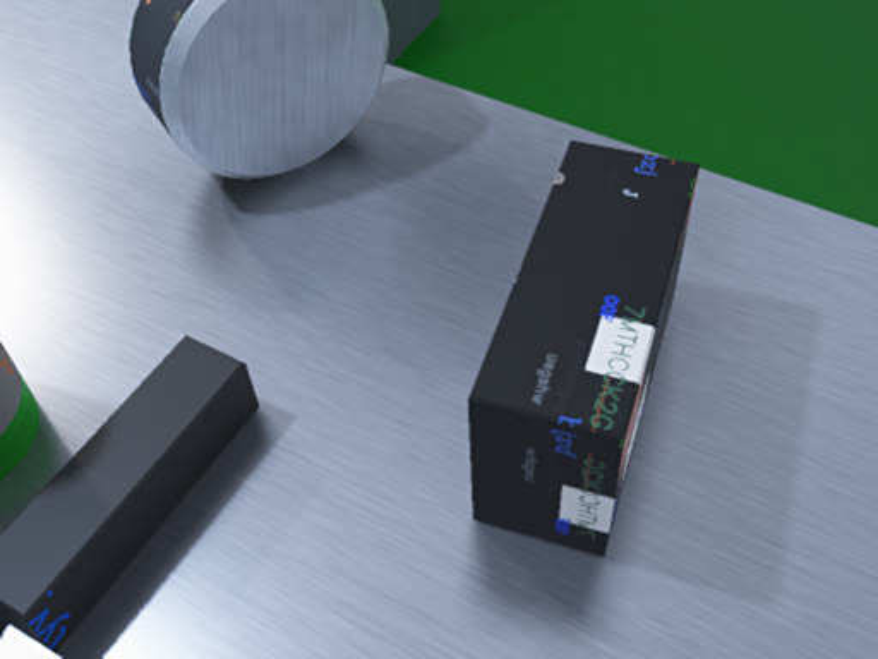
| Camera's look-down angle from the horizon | 51° |
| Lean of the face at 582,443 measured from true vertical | 0° |
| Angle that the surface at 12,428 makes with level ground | 89° |
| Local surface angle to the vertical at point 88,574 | 0° |
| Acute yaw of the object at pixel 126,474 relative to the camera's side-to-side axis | 59° |
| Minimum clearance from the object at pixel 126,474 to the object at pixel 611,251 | 0.073 m |
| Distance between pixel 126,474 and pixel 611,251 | 0.141 m |
